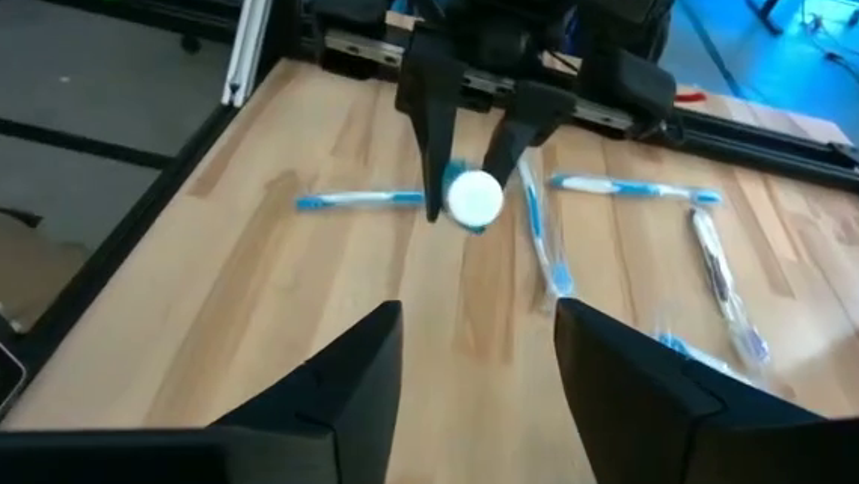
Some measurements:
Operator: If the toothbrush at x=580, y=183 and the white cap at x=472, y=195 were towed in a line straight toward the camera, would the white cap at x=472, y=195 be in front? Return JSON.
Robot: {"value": "yes"}
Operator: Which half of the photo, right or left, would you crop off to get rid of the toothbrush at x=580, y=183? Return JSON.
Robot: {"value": "right"}
